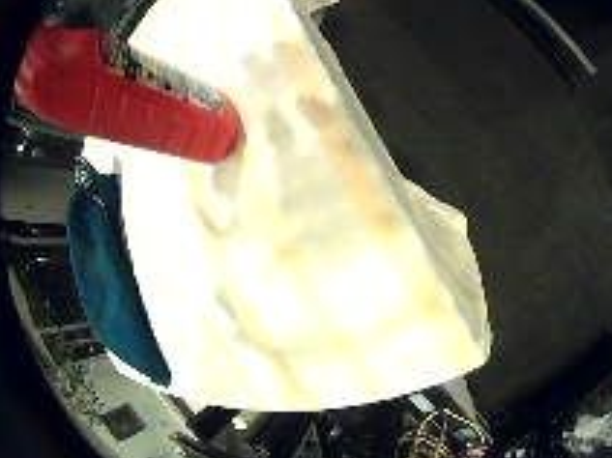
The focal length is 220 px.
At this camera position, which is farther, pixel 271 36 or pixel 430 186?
pixel 430 186

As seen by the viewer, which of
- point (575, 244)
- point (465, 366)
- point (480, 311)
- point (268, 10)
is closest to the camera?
point (465, 366)

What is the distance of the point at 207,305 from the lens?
0.207 m

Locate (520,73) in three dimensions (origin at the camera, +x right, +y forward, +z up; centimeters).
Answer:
(77.4, 41.1, 59.4)

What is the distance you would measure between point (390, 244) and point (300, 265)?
0.201 feet

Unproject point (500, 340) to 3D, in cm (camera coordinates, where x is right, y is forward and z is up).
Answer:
(68.0, 57.8, -48.6)

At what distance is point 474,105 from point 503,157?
230 mm

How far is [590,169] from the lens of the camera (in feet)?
1.026

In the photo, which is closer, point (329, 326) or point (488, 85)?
point (329, 326)

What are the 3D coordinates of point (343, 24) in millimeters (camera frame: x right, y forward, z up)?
(88, 767, 960)

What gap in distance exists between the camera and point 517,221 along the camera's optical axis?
20.13 inches

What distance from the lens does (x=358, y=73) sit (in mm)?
752

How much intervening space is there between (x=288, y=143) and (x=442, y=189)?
68.7 centimetres

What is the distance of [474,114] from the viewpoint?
0.544 m

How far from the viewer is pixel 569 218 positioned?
0.394 metres

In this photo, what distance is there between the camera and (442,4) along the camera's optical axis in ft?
1.702

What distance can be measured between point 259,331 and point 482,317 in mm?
179

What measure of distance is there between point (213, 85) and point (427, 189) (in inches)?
27.69

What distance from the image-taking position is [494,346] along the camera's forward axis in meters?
0.591

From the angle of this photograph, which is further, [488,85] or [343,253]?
[488,85]

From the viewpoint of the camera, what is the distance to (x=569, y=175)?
1.222 ft

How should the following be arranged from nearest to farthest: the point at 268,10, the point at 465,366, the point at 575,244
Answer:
the point at 465,366 < the point at 268,10 < the point at 575,244

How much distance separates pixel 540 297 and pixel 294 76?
3.253 feet
